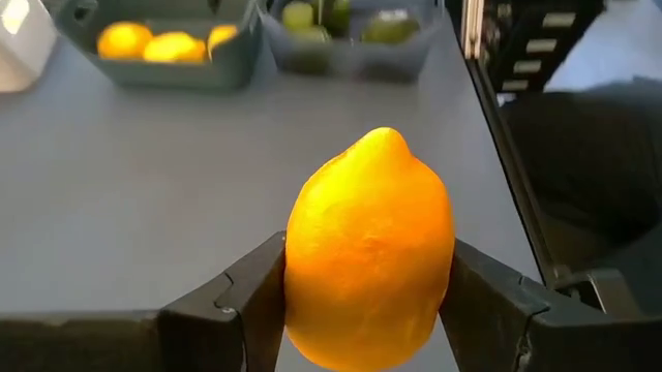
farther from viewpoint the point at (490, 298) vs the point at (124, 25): The point at (124, 25).
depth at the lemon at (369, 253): 80 millimetres.
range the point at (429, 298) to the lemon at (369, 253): 21 millimetres.
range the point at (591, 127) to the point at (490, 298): 542 millimetres.
